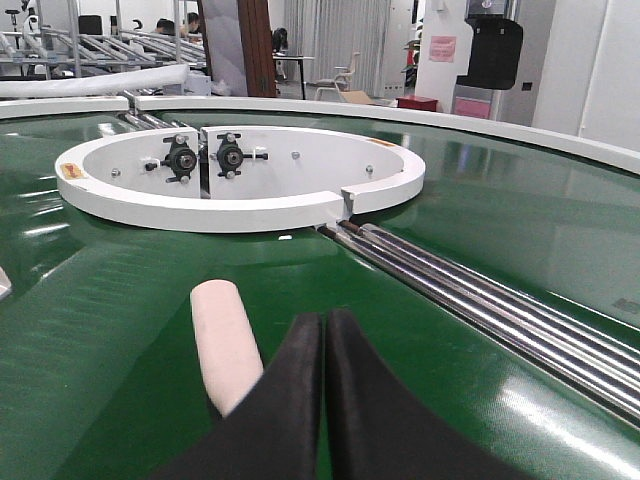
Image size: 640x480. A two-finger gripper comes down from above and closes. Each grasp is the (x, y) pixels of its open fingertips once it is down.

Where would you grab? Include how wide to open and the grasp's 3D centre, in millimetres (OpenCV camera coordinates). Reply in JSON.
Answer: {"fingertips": [[181, 372], [267, 359]], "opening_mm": 60, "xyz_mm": [-68, 102, 353]}

